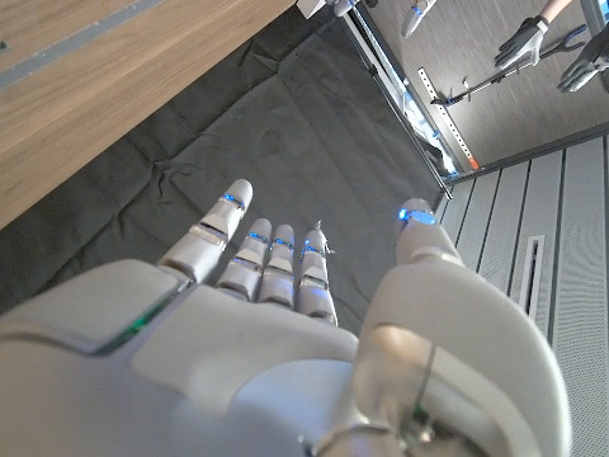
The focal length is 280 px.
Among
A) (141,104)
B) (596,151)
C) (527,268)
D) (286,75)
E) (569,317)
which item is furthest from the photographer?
(596,151)

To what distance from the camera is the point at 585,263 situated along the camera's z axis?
1.369 metres

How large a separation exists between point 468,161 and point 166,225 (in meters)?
2.511

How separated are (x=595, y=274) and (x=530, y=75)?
126.4 centimetres

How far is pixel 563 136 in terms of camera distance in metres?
1.943

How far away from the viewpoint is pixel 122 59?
1.149 ft

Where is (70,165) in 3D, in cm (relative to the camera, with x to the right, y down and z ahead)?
(-33.7, -8.4, 44.5)

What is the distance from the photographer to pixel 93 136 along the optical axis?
0.433 m

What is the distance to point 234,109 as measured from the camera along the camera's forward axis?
73.1 centimetres

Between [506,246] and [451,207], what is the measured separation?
659mm

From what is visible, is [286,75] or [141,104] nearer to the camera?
[141,104]

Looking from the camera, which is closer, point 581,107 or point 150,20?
point 150,20

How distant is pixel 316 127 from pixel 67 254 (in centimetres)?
65.2

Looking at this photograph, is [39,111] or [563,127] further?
[563,127]

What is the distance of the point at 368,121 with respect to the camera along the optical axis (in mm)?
983

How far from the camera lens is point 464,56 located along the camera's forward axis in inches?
73.54

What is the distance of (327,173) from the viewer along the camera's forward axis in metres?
0.885

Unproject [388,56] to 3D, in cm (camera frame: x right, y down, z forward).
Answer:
(63.8, -118.3, 207.7)

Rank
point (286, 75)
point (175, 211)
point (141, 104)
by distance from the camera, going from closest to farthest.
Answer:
1. point (141, 104)
2. point (175, 211)
3. point (286, 75)

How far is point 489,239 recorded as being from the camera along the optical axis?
1.854 meters

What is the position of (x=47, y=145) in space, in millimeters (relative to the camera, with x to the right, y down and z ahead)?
(-298, -89, 361)

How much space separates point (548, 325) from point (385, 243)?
1.052m

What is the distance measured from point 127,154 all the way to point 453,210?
2328mm
